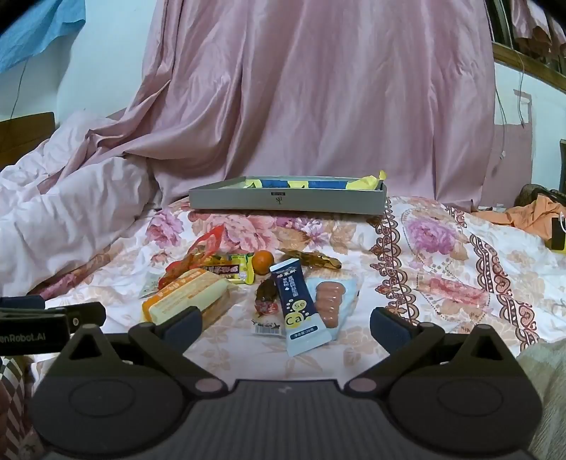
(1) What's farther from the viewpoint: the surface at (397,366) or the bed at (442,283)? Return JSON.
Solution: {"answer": "bed at (442,283)"}
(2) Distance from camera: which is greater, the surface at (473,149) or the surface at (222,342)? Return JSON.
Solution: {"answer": "surface at (473,149)"}
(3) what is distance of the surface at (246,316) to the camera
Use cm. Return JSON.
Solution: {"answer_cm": 30.4}
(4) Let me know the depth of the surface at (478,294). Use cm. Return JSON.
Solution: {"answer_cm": 27.0}
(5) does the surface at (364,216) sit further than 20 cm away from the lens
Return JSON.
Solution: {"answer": true}
